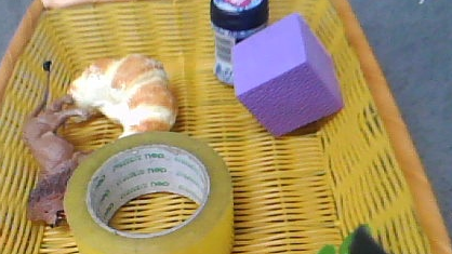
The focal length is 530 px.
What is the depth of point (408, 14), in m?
0.557
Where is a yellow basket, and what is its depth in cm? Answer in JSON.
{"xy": [347, 171], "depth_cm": 37.5}
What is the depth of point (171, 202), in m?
0.402
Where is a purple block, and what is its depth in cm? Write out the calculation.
Pixel: (284, 77)
Edge pixels: (261, 31), (307, 123)
Size in pixels = √((307 − 261)² + (123 − 31)²) = 103 px
True size ≈ 8.1 cm
Distance from the camera = focal length × true size / size in pixels = 530 × 8.1 / 103 = 41.7 cm
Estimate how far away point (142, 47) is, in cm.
51.3
